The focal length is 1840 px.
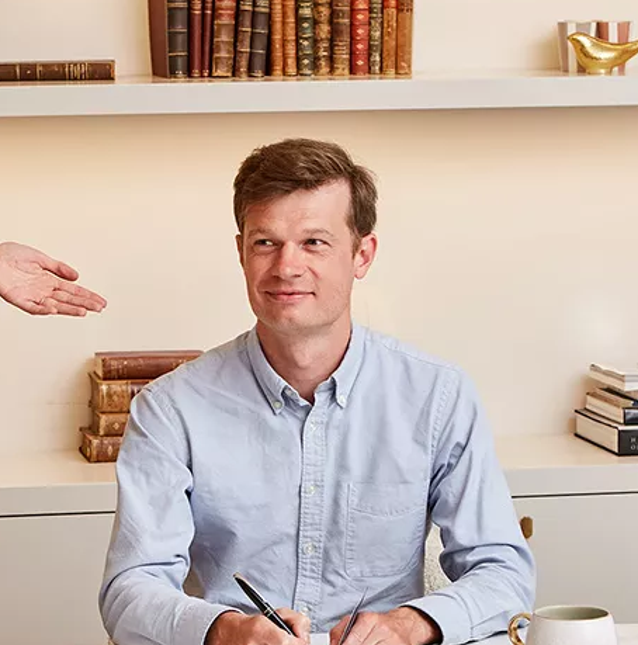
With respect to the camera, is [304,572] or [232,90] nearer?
[304,572]

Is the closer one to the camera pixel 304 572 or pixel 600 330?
pixel 304 572

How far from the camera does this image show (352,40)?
3868mm

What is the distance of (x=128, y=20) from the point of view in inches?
156

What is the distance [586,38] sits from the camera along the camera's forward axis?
395 centimetres

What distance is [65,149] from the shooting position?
13.1 feet

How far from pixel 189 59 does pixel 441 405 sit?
60.5 inches

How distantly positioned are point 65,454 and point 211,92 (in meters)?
0.86

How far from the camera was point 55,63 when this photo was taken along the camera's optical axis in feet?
12.2

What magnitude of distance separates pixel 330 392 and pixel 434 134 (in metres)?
1.76

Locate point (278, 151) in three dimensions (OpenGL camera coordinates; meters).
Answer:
(-0.05, 0.23, -2.49)

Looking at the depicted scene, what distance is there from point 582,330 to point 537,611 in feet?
7.36

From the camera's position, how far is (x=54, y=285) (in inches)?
104

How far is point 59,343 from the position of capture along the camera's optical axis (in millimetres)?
4030

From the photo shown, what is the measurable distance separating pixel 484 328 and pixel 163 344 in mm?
730

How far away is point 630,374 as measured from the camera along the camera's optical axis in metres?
3.99

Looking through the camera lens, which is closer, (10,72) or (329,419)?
(329,419)

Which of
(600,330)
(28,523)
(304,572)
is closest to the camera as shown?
(304,572)

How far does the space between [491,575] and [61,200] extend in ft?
6.35

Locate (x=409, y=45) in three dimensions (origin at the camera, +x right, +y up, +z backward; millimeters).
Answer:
(189, 577, -3877)

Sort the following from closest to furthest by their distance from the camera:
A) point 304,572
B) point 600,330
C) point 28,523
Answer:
1. point 304,572
2. point 28,523
3. point 600,330

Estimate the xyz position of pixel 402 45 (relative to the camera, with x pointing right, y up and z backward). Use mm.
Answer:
(174, 578, -3882)

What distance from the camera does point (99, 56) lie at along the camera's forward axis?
3952mm
